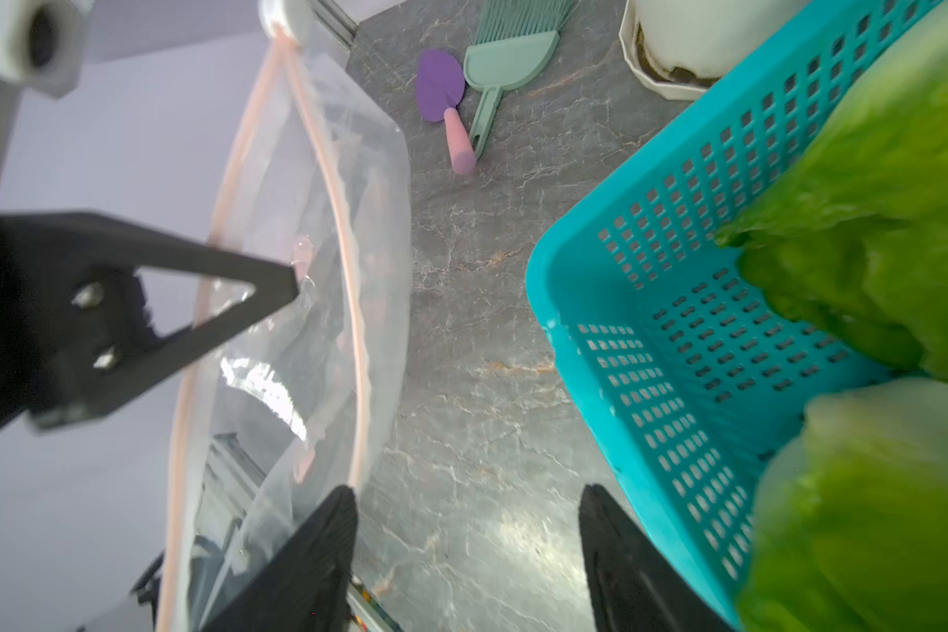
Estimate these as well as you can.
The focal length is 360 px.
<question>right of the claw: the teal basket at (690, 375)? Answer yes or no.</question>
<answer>Yes</answer>
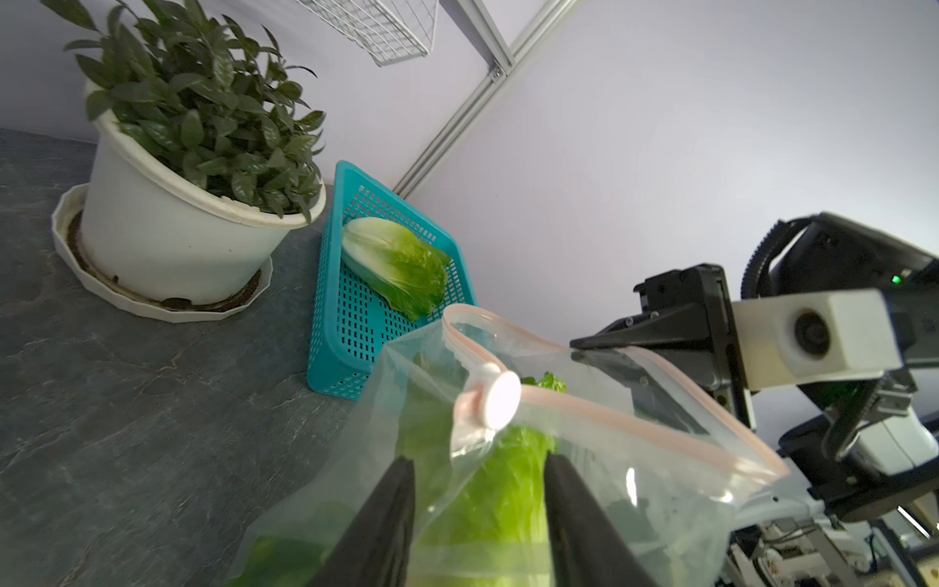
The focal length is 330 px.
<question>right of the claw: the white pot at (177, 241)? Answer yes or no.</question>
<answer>No</answer>
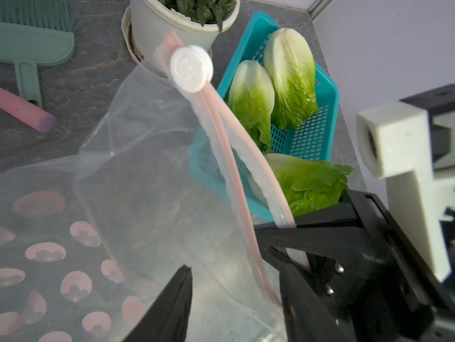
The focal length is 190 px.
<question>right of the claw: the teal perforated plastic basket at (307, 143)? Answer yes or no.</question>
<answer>Yes</answer>
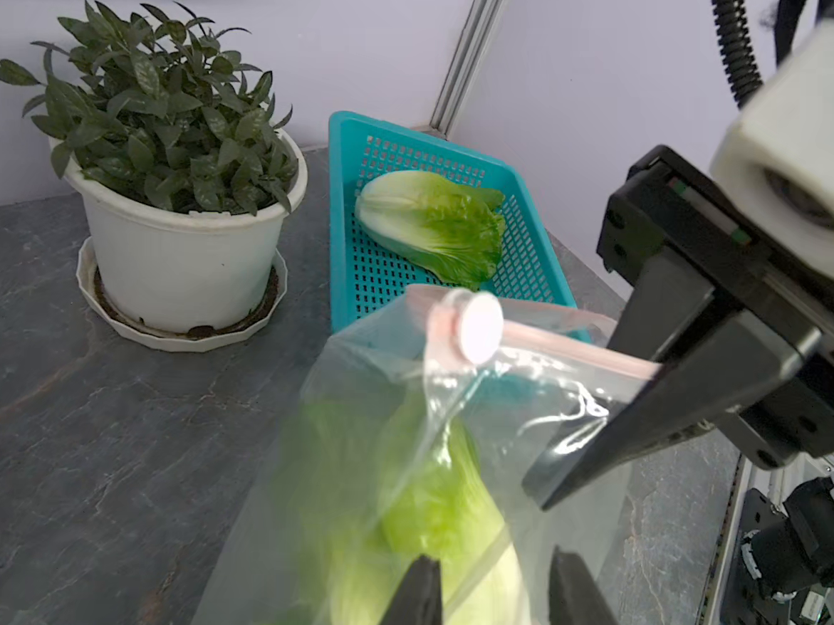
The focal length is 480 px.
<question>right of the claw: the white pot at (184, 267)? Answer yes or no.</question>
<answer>No</answer>
